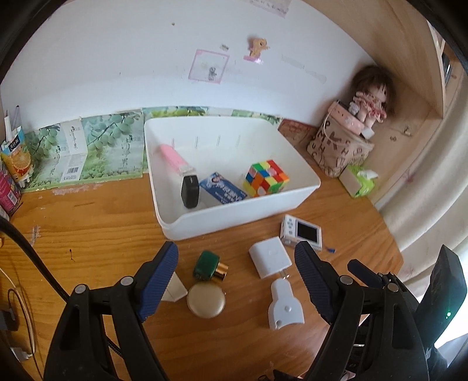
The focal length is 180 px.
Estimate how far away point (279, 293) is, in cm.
24.2
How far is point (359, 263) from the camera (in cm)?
17.3
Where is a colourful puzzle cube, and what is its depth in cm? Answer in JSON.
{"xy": [265, 178], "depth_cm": 29.7}
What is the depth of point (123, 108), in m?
0.29
